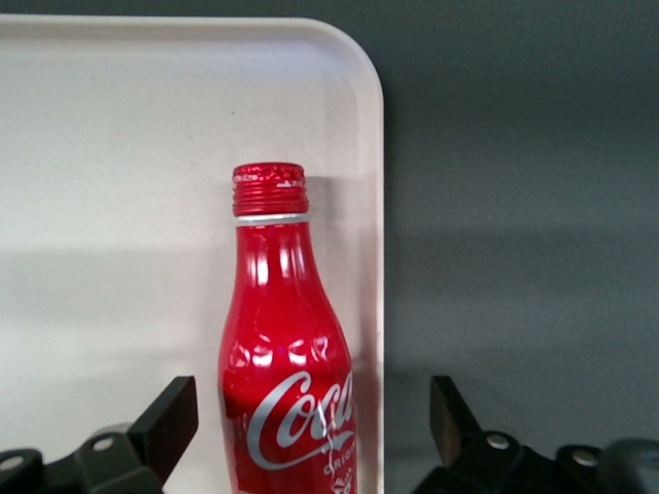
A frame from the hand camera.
> Straight-line distance, the spot at 20,199 to the spot at 272,337, in meters?
A straight line from the spot at 20,199 to the spot at 272,337 would be 0.133 metres long.
> Range to the coke bottle at pixel 283,350, in meters?
Looking through the camera, the coke bottle at pixel 283,350 is about 0.137 metres away.
> What distance separates the spot at 104,171 from the camera, in meters?
The camera's distance to the spot at 104,171 comes out to 0.174 metres.
> What is the depth value of the spot at 642,358, in meters?
The scene depth at the spot at 642,358 is 0.198 metres.
> What's the distance from my viewpoint to the spot at 23,269, in meters?
The camera is separated from the spot at 23,269 by 0.175 metres.
